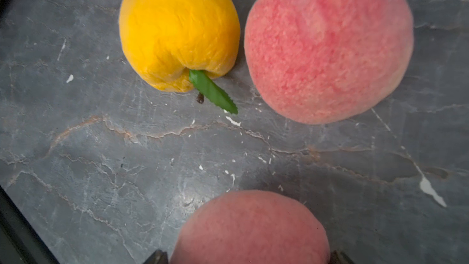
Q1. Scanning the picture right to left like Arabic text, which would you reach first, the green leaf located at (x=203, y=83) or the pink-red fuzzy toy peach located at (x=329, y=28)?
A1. The pink-red fuzzy toy peach

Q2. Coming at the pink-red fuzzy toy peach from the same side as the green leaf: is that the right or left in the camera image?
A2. Left

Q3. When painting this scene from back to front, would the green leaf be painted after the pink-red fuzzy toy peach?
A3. No

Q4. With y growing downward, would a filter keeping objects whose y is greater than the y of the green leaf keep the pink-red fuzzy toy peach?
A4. No

